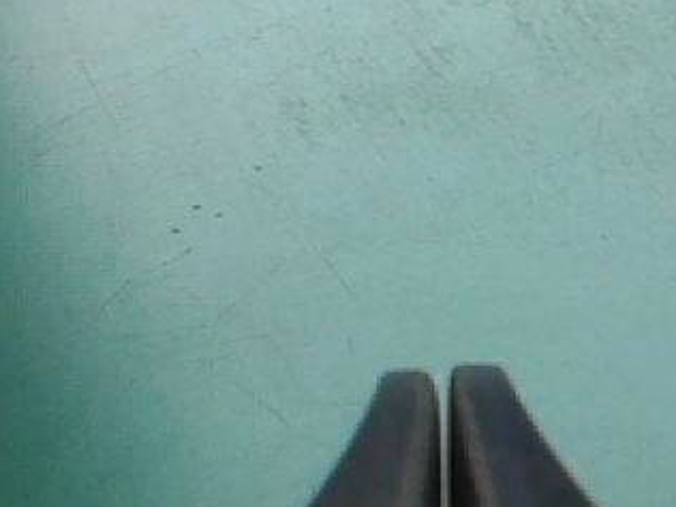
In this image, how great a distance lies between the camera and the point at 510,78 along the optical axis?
0.45 m

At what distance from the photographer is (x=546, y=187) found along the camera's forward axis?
403mm

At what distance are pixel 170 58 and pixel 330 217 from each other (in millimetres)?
137

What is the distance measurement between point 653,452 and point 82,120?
278 mm

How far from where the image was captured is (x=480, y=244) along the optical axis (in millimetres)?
386

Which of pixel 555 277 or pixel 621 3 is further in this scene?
pixel 621 3

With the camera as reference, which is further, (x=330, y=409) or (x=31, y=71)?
(x=31, y=71)

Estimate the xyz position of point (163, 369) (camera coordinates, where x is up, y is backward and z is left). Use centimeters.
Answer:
(-3.8, -36.3, 5.7)

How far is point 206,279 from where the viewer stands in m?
0.39

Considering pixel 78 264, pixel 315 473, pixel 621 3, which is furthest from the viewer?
pixel 621 3

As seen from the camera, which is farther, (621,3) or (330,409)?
(621,3)

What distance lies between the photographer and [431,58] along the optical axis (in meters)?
0.47

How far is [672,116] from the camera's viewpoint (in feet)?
1.39

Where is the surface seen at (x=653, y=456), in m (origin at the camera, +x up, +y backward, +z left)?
(-0.061, -0.316, -0.094)

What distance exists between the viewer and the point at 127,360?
36.8 cm

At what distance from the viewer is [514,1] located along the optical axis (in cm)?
49.6

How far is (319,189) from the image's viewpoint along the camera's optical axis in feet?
1.37

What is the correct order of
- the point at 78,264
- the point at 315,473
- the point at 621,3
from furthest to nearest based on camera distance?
the point at 621,3
the point at 78,264
the point at 315,473

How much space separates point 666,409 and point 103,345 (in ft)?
0.62

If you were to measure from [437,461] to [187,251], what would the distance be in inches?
12.18

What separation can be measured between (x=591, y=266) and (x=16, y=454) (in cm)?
19.9

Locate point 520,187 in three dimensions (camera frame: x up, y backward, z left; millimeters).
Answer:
(26, -405, -71)
